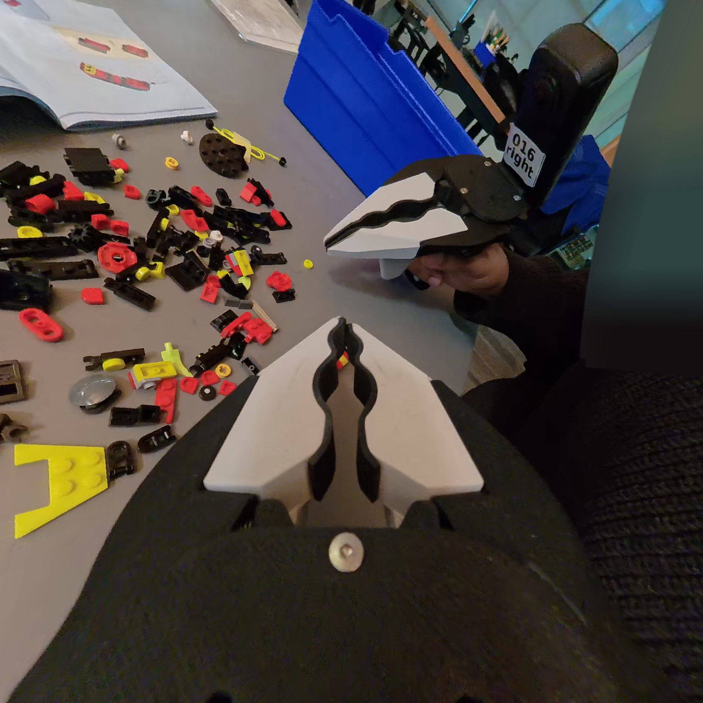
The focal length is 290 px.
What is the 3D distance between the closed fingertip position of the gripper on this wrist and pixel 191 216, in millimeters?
138

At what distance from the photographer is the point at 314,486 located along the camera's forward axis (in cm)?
7.1

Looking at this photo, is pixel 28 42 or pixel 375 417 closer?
pixel 375 417

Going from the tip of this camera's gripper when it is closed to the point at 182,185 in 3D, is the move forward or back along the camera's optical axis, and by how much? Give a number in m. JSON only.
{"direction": "forward", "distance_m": 0.056}

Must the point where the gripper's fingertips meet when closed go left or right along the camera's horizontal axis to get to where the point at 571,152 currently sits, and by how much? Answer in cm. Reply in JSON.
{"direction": "right", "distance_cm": 14.7}

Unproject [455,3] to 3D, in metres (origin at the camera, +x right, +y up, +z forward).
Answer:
(1.529, 5.125, 4.344)

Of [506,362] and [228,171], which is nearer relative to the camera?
[228,171]

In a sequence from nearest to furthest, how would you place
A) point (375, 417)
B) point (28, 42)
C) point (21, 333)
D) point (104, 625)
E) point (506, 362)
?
point (104, 625)
point (375, 417)
point (21, 333)
point (28, 42)
point (506, 362)

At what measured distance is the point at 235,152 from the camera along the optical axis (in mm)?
242

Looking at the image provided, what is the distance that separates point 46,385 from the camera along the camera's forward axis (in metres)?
0.120

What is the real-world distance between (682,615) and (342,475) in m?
0.151

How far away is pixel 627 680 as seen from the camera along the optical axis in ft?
0.131

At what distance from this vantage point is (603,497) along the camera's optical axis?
160 mm

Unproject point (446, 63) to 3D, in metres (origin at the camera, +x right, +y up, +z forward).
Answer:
(0.424, 1.284, 1.315)

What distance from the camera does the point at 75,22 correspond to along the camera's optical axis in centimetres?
21.2

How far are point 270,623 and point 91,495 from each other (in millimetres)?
112

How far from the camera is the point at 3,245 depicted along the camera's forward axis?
12.7cm

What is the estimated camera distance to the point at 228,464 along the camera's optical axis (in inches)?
2.72

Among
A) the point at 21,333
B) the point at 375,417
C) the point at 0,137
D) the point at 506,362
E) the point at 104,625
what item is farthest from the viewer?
the point at 506,362

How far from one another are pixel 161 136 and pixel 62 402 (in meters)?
0.204

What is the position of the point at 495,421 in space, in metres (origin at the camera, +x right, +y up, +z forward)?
(0.140, -0.068, 0.287)

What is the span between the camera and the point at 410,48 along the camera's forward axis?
256.3 cm

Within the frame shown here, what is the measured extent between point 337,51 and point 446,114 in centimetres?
22.1

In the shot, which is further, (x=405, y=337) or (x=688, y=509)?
(x=405, y=337)

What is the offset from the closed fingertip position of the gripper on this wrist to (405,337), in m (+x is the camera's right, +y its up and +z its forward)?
(0.054, -0.001, 0.141)

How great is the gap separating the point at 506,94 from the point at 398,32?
3341 mm

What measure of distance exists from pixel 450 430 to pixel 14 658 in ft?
0.483
